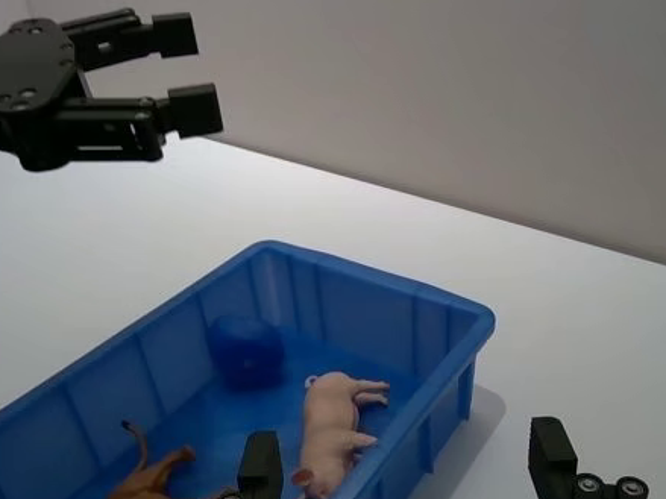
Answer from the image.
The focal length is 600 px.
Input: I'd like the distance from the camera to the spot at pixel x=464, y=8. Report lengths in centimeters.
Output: approx. 51.7 centimeters
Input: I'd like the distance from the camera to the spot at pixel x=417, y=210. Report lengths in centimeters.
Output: approx. 59.7 centimeters
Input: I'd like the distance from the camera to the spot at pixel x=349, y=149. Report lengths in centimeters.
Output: approx. 66.9 centimeters
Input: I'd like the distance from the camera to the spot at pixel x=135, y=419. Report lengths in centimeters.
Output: approx. 35.6 centimeters
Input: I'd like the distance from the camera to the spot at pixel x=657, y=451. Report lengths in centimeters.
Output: approx. 32.4 centimeters
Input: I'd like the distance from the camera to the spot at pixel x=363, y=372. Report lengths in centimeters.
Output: approx. 39.9 centimeters
